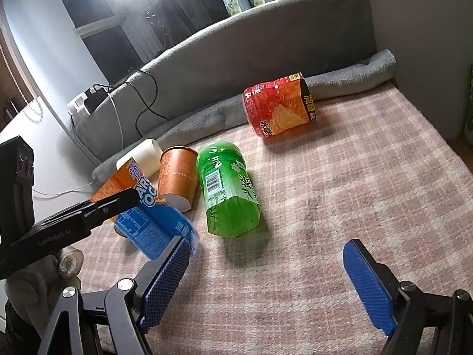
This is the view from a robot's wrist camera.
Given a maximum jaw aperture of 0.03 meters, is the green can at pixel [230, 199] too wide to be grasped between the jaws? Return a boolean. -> True
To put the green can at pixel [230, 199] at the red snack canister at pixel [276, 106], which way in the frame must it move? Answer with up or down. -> Up.
